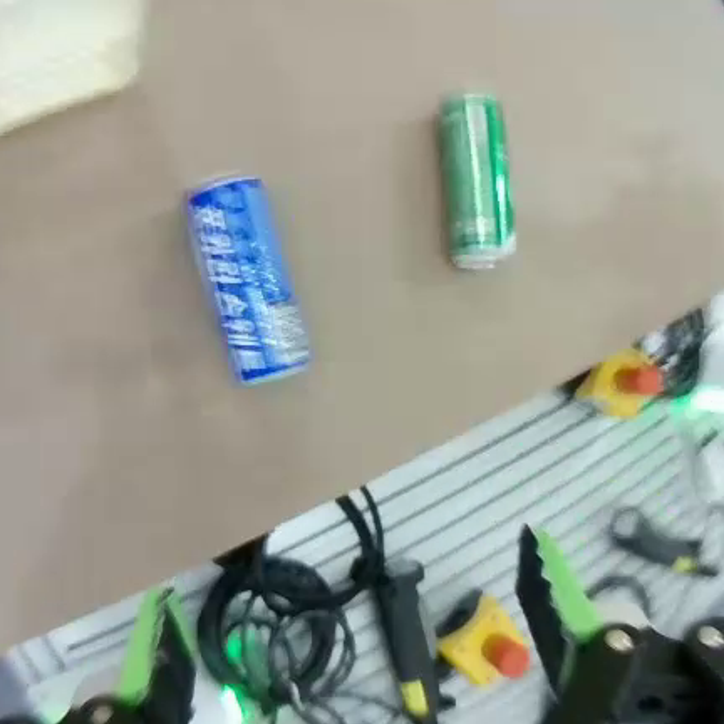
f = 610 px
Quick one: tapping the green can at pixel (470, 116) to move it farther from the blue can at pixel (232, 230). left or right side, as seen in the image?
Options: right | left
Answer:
left
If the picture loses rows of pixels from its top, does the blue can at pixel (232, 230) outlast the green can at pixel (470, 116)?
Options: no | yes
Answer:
yes
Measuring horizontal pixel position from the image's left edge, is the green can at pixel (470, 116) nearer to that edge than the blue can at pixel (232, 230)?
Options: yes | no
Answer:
no
